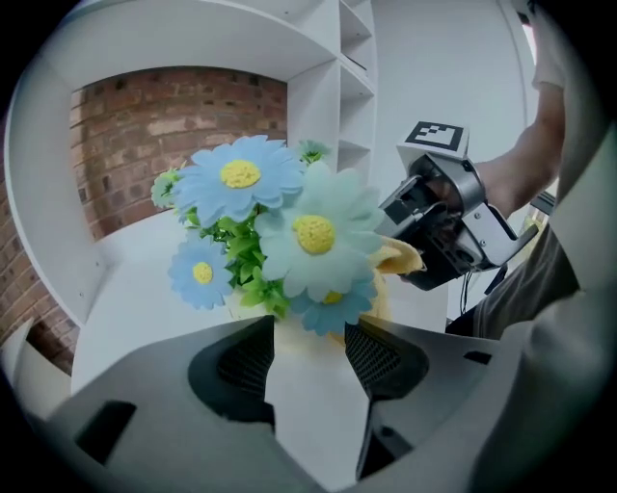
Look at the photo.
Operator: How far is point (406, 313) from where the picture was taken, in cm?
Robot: 16.7 cm
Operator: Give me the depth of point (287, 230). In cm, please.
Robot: 6.5 cm
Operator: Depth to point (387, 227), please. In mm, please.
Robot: 115 mm
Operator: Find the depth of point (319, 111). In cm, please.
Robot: 36.1 cm
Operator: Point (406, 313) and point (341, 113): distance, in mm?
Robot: 813 mm
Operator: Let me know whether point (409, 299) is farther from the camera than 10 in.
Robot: No
